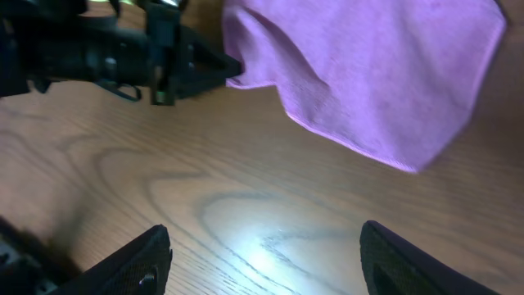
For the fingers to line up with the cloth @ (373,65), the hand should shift 0.110m to the right.
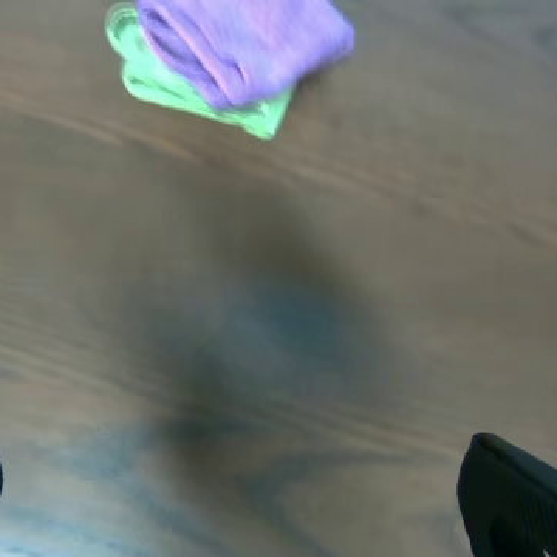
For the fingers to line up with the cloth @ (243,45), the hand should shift 0.013m to the right.
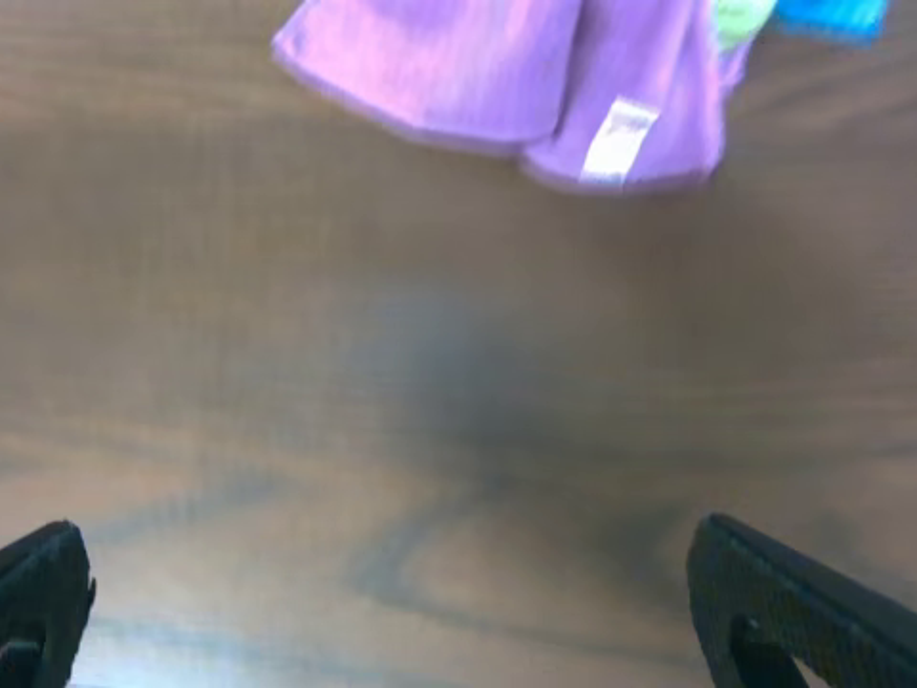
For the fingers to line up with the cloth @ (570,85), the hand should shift 0.088m to the right.
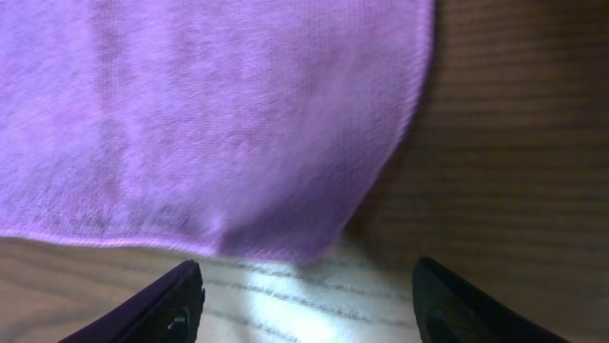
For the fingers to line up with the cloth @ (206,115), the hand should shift 0.040m to the left.
